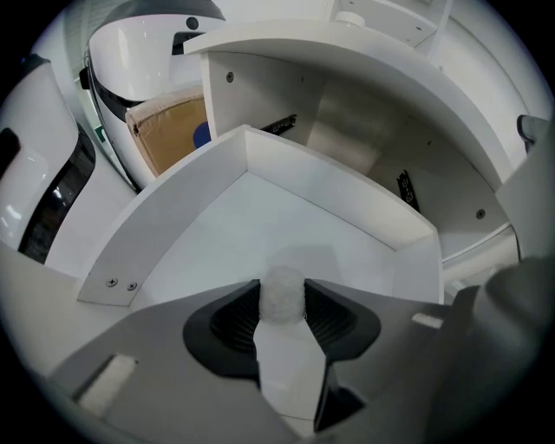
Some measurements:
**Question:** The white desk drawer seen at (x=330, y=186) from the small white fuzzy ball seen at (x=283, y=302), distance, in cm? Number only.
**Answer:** 15.3

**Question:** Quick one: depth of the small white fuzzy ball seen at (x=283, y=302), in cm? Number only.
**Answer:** 9.1

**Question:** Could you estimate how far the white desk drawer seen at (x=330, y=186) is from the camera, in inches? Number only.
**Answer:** 6.8

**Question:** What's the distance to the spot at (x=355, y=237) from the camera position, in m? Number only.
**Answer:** 0.183

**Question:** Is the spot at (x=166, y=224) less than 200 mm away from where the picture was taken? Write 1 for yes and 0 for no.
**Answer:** 1

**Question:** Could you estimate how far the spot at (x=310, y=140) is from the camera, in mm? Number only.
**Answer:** 458

